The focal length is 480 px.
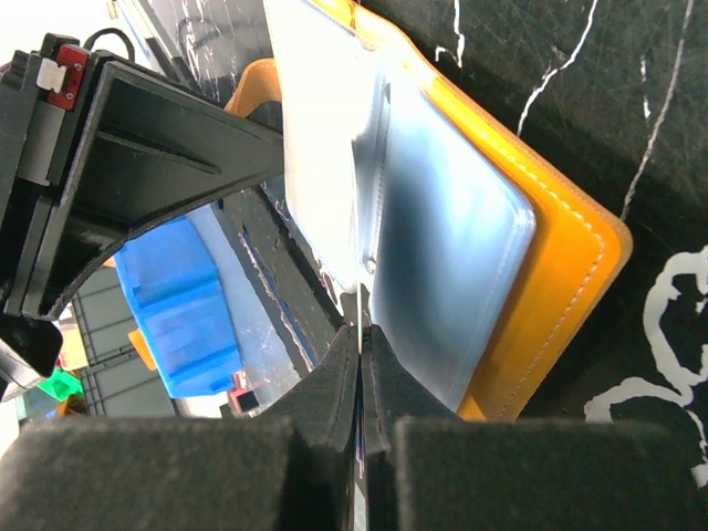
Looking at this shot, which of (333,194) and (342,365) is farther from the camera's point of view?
(333,194)

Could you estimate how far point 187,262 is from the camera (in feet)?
2.069

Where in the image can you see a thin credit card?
[357, 309]

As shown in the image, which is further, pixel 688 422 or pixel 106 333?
pixel 106 333

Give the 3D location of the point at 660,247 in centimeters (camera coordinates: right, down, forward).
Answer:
(5.5, -0.3, 8.4)

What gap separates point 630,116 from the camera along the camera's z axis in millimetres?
81

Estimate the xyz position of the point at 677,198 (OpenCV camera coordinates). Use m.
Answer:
(0.054, -0.011, 0.078)

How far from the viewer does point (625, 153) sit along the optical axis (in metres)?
0.084

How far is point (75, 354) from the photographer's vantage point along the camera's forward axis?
89.51 inches

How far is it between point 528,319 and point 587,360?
19mm

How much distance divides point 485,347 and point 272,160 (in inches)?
5.05

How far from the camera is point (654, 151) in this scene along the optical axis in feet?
0.259

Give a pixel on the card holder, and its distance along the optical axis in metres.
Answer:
(561, 254), 0.091 metres

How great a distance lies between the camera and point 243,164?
20.3 cm

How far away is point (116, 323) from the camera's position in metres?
2.388

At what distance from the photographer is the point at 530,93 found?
0.098 m

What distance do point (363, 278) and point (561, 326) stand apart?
83mm

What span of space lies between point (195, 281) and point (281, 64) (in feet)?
1.588

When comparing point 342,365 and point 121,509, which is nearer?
point 121,509
